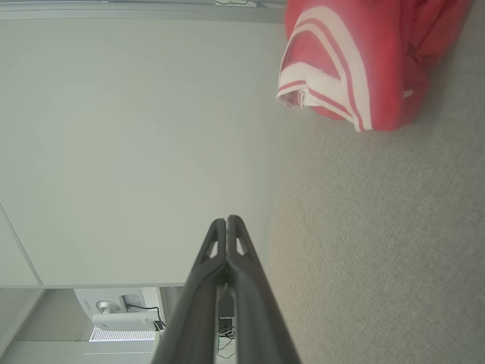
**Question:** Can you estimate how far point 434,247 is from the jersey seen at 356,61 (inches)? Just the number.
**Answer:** 4.8

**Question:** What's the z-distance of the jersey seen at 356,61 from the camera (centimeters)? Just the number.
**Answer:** 15.7

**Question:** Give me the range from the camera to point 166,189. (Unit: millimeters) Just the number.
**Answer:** 788

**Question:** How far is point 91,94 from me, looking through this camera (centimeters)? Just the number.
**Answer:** 61.0

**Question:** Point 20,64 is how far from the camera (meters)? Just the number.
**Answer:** 0.548

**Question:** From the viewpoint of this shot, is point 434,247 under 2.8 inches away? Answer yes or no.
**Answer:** No

